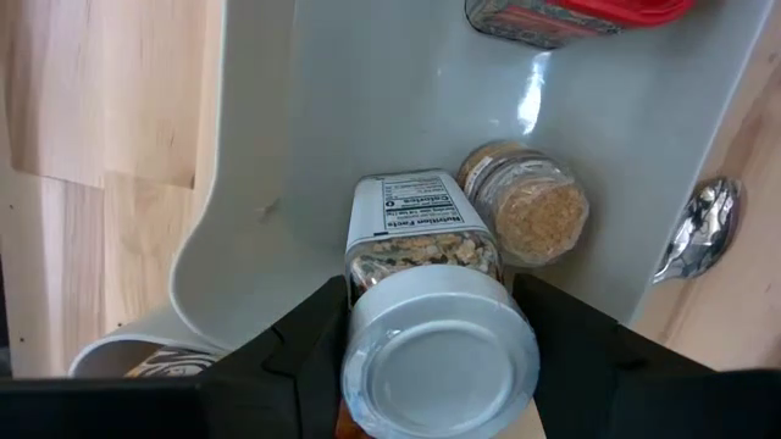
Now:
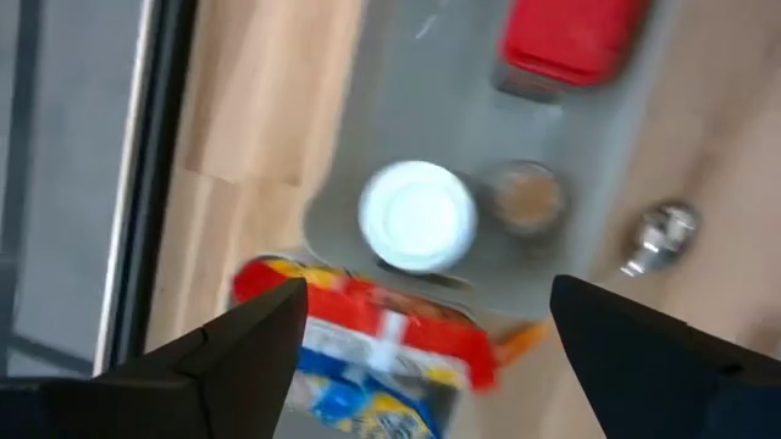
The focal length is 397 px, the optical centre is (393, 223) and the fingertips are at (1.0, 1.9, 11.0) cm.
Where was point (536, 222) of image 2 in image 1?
[552, 252]
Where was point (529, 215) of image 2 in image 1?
[543, 244]
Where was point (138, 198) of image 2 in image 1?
out of view
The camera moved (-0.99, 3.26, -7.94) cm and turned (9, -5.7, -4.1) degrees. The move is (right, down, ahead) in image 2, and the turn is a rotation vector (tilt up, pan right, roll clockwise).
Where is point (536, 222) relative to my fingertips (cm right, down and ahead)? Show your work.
In image 1: (552, 252)
Lens distortion: small
Without the rotation = (552, 252) rotated by (-9, 5.7, 4.1) degrees = (600, 333)
Shift in y = 333 - 222 = 111 px
Pixels from centre = 333 - 223 = 110 px
Depth = (focal length * move down - pixels from centre * move ahead) / shift = (397 * 3.26 - 110 * (-7.94)) / 111 = (1294.22 - (-873.4)) / 111 = 2167.62 / 111 = 19.5 cm
Right of the camera = (x - centre x) * depth / focal length = (536 - 393) * 19.5 / 397 = 7.0 cm
Down from the camera = (y - centre y) * depth / focal length = (222 - 223) * 19.5 / 397 = 0.0 cm
From the fingertips = (right, down, depth) - fingertips = (7.0, 0.0, 19.5) - (1.0, 1.9, 11.0) = (6.0, -1.9, 8.5) cm
Between the fingers? no
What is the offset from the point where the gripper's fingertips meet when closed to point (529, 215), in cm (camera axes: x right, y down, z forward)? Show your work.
In image 1: (543, 244)
Lens distortion: small
Without the rotation = (543, 244) rotated by (-9, 5.7, 4.1) degrees = (590, 323)
Shift in y = 323 - 215 = 108 px
Pixels from centre = 323 - 223 = 100 px
Depth = (focal length * move down - pixels from centre * move ahead) / shift = (397 * 3.26 - 100 * (-7.94)) / 108 = (1294.22 - (-794)) / 108 = 2088.22 / 108 = 19.3 cm
Right of the camera = (x - centre x) * depth / focal length = (529 - 393) * 19.3 / 397 = 6.6 cm
Down from the camera = (y - centre y) * depth / focal length = (215 - 223) * 19.3 / 397 = -0.4 cm
From the fingertips = (right, down, depth) - fingertips = (6.6, -0.4, 19.3) - (1.0, 1.9, 11.0) = (5.6, -2.3, 8.3) cm
Between the fingers? no
